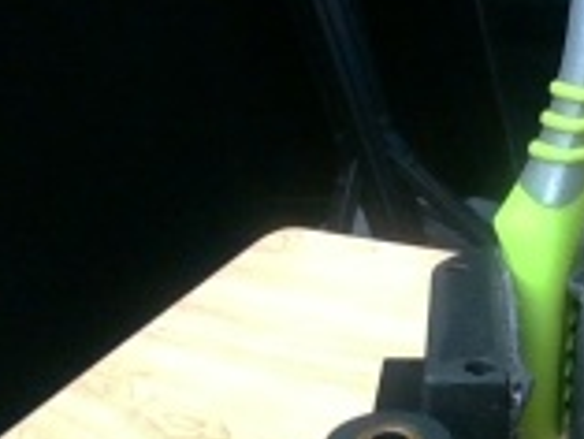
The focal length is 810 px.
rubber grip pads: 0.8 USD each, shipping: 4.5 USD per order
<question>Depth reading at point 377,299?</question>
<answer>52.1 cm</answer>
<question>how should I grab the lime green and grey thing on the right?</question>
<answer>Close gently around its grey shaft near the raised rings and avoid bumping the black part beside it.</answer>
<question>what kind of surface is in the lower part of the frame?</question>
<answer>Light wood-grain board or tabletop</answer>
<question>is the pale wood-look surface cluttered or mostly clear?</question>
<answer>The part of it in view is mostly clear, with black hardware in front of it at the lower right.</answer>
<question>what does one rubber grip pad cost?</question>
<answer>One rubber grip pad costs 0.8 USD.</answer>
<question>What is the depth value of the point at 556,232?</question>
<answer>9.2 cm</answer>
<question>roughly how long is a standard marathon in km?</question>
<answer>A standard marathon is about 42.2 km long.</answer>
